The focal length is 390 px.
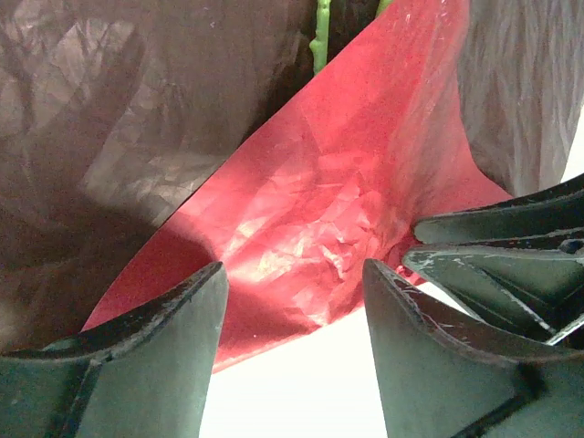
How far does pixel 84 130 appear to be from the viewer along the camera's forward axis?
10.9 cm

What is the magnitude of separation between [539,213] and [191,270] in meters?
0.183

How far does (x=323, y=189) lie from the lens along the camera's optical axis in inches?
6.97

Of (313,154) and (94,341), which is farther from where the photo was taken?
(313,154)

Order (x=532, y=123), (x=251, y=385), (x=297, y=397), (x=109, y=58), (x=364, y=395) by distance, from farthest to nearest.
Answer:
(x=532, y=123) → (x=364, y=395) → (x=297, y=397) → (x=251, y=385) → (x=109, y=58)

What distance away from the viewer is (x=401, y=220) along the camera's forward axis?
0.754 ft

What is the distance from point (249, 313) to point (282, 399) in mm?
62

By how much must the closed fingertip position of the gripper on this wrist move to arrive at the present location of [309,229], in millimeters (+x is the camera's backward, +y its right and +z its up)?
(-28, 11, 13)

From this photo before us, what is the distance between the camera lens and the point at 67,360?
0.176 ft

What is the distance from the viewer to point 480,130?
0.275m

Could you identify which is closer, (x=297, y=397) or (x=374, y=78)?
(x=374, y=78)

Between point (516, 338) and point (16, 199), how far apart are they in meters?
0.123

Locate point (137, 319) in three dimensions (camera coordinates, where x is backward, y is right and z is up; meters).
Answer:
(-0.088, -0.035, -0.023)

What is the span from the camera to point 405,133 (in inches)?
8.24

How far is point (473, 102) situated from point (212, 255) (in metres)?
0.207

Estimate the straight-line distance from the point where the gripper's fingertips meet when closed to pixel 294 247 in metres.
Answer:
0.026

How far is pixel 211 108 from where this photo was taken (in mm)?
135

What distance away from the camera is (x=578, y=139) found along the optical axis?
1.521 feet

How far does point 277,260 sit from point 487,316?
0.125 m

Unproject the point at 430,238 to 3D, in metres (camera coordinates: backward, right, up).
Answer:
(-0.245, 0.087, -0.012)

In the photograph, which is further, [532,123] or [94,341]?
[532,123]

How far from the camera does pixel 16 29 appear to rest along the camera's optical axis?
0.094 m

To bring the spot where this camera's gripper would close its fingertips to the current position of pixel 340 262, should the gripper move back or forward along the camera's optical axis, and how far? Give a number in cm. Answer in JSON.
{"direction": "forward", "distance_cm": 4.7}

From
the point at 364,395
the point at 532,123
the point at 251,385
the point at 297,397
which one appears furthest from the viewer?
the point at 532,123

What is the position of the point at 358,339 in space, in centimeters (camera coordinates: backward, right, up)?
(-23.5, 4.0, -7.2)

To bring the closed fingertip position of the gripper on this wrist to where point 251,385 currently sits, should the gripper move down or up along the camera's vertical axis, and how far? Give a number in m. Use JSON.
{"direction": "down", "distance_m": 0.059}

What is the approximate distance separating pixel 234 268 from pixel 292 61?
3.36 inches
